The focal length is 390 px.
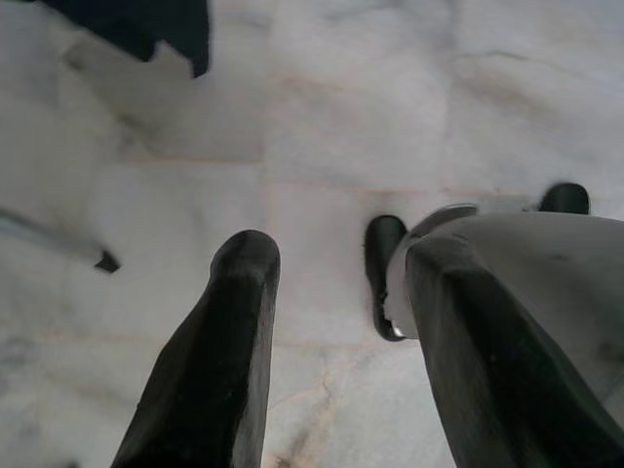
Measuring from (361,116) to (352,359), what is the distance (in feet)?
1.229

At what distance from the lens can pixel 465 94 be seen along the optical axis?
578 millimetres

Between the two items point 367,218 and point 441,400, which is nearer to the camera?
point 441,400

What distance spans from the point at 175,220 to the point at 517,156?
1.735ft

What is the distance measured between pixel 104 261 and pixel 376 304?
0.424 meters

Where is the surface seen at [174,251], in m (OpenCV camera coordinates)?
(-0.221, 0.025, 0.621)

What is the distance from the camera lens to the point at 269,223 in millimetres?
609

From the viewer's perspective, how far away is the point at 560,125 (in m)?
0.576

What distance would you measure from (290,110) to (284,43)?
3.84 inches

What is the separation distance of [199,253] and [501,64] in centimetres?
53.3

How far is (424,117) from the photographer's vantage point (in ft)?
1.914

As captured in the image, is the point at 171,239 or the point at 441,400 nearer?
the point at 441,400

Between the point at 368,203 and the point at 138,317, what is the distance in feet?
1.343

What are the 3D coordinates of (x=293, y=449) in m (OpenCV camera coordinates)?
(-0.033, 0.355, 0.650)

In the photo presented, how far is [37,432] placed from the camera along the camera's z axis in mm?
677

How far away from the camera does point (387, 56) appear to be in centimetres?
57.6

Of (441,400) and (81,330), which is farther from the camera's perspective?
(81,330)

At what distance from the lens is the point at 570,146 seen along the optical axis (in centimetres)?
57.9

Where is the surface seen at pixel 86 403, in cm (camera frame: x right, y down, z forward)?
(-38.6, 28.4, 66.2)

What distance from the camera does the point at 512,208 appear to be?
1.947ft

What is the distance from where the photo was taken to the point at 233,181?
23.84 inches
